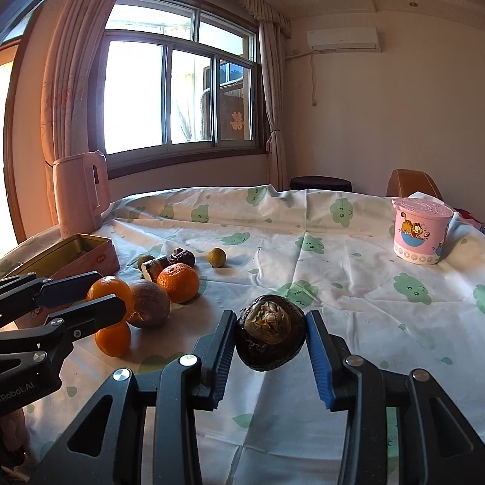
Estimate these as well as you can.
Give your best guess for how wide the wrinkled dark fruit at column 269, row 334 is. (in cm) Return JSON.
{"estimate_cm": 4.0}

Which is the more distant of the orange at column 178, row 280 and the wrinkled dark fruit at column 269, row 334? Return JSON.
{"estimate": "orange"}

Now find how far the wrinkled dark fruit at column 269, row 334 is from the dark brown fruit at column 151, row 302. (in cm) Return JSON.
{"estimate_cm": 12.5}

